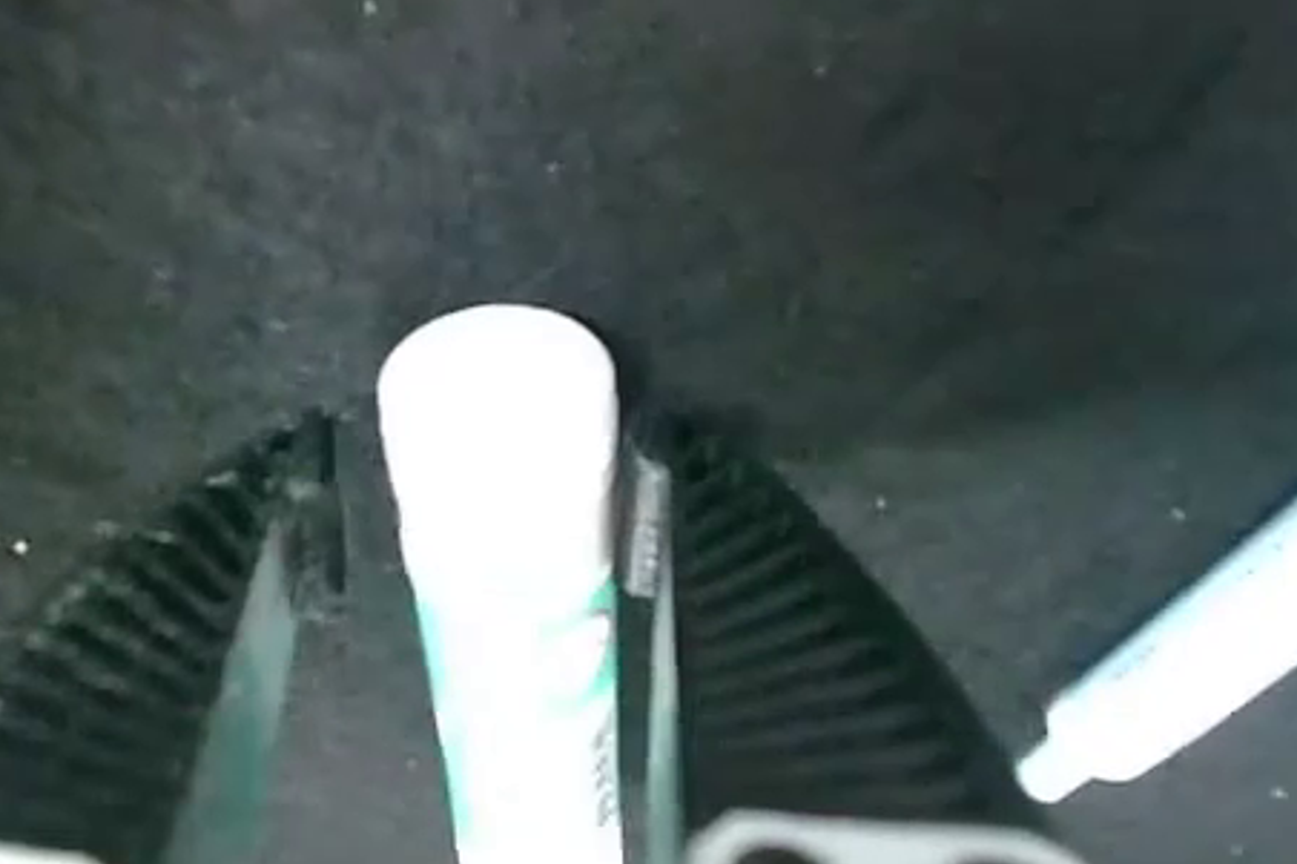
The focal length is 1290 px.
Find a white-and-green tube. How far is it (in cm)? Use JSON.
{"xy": [509, 615], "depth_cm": 12.3}
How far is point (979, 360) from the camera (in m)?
0.113
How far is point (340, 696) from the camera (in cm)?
15.3
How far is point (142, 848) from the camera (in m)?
0.083
